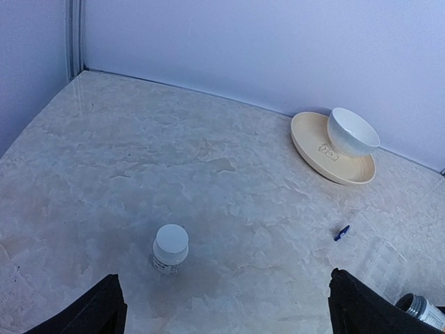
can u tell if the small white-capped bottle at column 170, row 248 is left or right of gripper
The answer is left.
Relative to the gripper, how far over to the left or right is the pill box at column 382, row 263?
Approximately 24.8cm to the right.
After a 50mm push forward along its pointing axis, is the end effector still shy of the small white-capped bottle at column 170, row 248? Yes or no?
Yes
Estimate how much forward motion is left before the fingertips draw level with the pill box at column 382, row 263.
I'd say 14.7cm.
